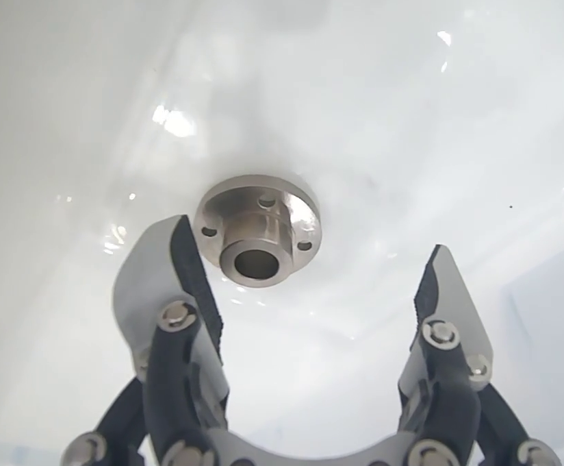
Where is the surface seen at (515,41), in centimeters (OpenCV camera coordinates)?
(7.7, -6.4, 10.1)

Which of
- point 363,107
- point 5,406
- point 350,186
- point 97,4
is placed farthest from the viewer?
point 5,406

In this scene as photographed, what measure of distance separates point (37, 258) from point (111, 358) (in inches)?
4.08

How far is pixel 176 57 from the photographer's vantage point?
10.5 centimetres

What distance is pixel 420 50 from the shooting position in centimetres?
10.4

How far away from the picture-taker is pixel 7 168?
130 mm

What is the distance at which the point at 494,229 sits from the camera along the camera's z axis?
15.9 centimetres

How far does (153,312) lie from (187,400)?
2.8 centimetres

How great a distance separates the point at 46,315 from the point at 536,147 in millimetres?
267

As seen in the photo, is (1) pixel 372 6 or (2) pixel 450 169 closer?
(1) pixel 372 6

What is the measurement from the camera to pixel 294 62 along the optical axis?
0.350 ft

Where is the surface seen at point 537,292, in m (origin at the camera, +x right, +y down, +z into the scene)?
(0.221, 0.051, 0.259)

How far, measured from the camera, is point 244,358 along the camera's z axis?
0.242 metres

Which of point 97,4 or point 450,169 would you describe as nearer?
point 97,4

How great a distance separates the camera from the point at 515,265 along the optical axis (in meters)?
0.179

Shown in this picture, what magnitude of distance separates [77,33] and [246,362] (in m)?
0.218

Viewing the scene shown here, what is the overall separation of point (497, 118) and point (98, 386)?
1.054 feet

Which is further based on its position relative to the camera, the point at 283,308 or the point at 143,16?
the point at 283,308

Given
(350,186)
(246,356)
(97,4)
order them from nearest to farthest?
(97,4)
(350,186)
(246,356)

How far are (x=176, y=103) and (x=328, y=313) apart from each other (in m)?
0.147

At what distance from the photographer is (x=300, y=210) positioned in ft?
0.449

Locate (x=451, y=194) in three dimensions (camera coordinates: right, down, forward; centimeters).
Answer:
(7.7, -1.8, 14.3)

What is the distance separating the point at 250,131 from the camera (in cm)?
12.2
